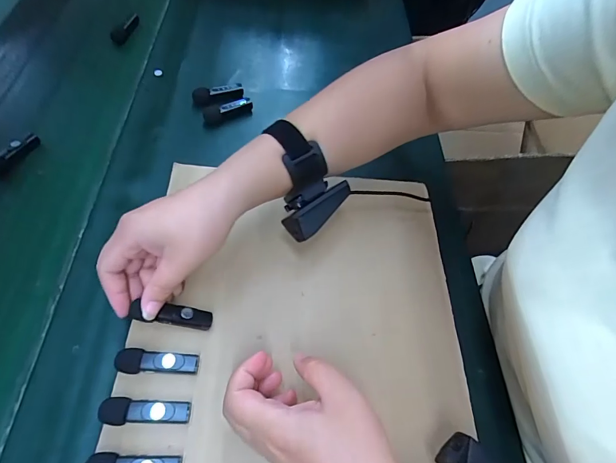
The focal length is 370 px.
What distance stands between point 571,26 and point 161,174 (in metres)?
0.39

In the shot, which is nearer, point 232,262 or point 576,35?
point 576,35

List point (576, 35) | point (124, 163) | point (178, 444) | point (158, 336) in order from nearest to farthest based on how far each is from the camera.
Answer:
point (576, 35) → point (178, 444) → point (158, 336) → point (124, 163)

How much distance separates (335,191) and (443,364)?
188mm

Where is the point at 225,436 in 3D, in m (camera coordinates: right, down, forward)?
(-0.064, 0.160, 0.286)

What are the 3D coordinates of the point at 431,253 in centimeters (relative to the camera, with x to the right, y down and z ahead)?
(13.2, 2.3, 39.0)

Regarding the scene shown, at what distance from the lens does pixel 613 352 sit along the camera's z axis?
0.711 feet

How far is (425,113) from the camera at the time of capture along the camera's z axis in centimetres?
32.1

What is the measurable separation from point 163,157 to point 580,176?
0.41 meters

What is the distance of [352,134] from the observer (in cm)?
32.0

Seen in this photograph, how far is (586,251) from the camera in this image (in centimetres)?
23.5

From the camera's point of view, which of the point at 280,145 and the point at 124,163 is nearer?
the point at 280,145

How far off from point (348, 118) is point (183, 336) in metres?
0.23

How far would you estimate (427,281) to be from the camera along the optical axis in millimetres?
374

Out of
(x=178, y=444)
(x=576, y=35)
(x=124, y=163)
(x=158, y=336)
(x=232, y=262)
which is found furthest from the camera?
(x=124, y=163)

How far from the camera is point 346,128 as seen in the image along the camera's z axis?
314 millimetres

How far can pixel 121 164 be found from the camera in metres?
0.41

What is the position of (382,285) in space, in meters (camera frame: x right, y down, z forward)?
(0.075, 0.054, 0.369)

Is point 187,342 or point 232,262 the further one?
point 232,262

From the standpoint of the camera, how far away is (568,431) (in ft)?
0.75

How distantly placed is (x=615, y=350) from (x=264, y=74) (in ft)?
1.67

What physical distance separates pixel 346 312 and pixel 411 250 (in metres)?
0.10

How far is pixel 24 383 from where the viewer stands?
30.5 cm
